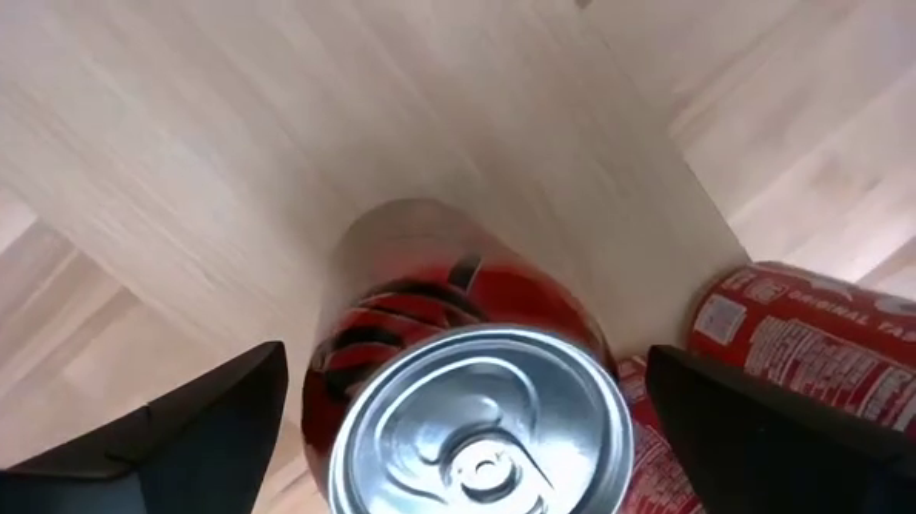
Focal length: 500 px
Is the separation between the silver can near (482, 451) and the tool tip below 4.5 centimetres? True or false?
true

